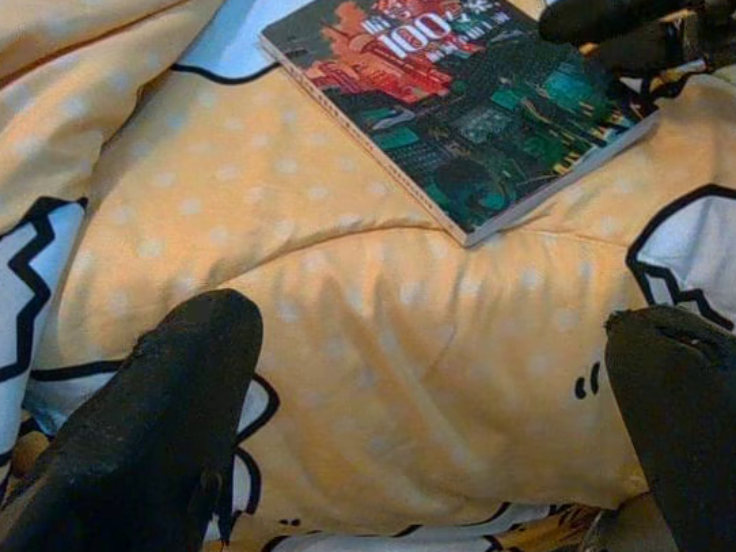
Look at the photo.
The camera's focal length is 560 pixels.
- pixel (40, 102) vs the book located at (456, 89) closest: pixel (40, 102)
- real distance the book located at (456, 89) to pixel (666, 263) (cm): 14.1
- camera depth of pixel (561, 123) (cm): 29.3
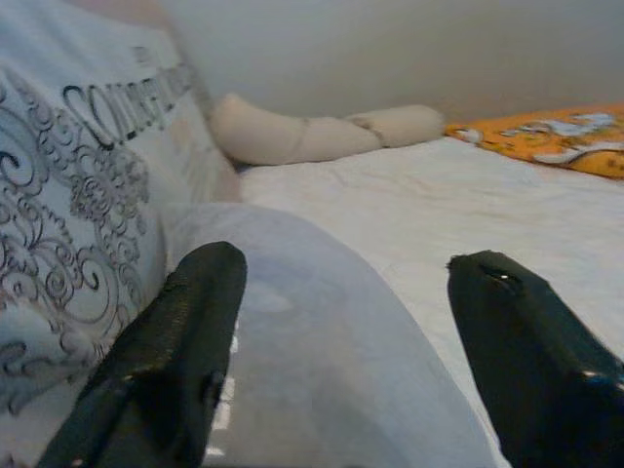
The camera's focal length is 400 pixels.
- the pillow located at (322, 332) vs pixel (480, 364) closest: pixel (480, 364)
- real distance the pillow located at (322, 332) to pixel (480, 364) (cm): 14.4
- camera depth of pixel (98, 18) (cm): 47.2
